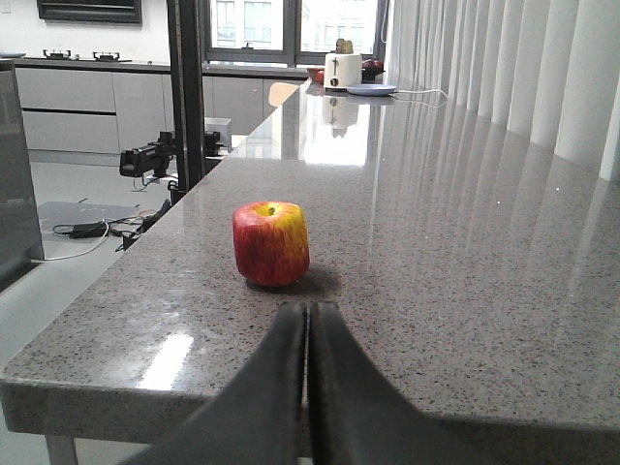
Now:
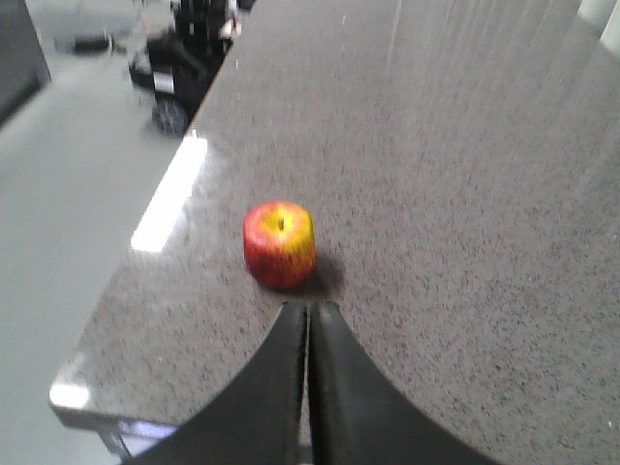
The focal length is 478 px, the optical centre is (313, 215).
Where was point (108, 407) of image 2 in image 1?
[70, 379]
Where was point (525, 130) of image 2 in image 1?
[502, 195]
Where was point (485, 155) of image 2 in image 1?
[468, 208]
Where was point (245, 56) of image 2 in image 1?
[236, 161]
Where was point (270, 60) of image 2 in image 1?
[259, 165]
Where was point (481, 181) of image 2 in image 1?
[468, 222]
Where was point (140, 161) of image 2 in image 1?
hidden
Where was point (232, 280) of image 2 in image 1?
[221, 286]
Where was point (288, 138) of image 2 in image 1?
hidden
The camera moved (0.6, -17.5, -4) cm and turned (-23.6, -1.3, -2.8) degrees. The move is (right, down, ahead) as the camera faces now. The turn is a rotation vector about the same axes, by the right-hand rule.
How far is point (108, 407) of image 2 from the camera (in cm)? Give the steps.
Same point in image 1: (70, 379)
Lens distortion: small
Corrected for the turn = (70, 379) rotated by (23.6, 1.3, 2.8) degrees = (92, 164)
Disparity in y = 164 - 407 = -243 px
Pixels from centre = 164 - 215 = -51 px
Depth = (focal length × move down - pixels from centre × move ahead) / disparity = (478 × (-17.5) - (-51) × (-4)) / (-243) = (-8365 - 204) / (-243) = -8569 / (-243) = 35.3 cm
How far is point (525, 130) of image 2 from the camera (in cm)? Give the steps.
Same point in image 1: (502, 195)
Lens distortion: small
Corrected for the turn = (502, 195) rotated by (23.6, 1.3, 2.8) degrees = (542, -8)
Disparity in y = -8 - 130 = -138 px
Pixels from centre = -8 - 215 = -223 px
Depth = (focal length × move down - pixels from centre × move ahead) / disparity = (478 × (-17.5) - (-223) × (-4)) / (-138) = (-8365 - 892) / (-138) = -9257 / (-138) = 67.1 cm
